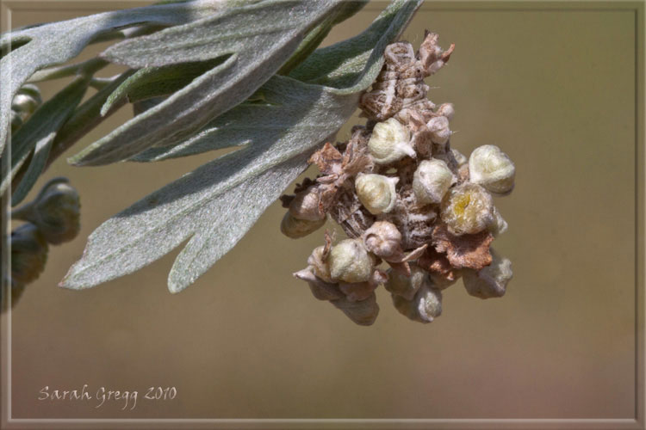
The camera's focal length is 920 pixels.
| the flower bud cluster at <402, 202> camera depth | 2.3 inches |
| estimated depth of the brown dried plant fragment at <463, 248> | 2.3 inches |
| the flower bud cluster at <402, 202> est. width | 0.5 inches |
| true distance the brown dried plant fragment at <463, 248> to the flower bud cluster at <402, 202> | 0.2 inches |
